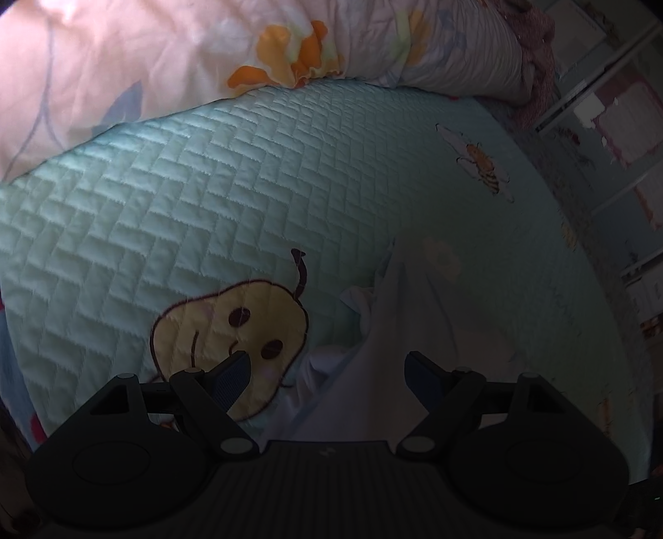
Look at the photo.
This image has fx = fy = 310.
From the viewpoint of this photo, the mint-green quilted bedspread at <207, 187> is 196mm away.
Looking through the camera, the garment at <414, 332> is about 199mm away.
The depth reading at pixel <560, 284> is 445mm.
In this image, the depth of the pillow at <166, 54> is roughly 144mm.
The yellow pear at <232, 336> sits 166mm from the camera.
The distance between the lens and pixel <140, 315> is 144mm.
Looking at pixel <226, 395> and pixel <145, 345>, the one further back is pixel <145, 345>.
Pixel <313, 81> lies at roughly 317mm from the camera.
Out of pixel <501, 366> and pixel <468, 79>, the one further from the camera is pixel <468, 79>.
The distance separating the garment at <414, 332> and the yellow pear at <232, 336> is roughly 117mm.
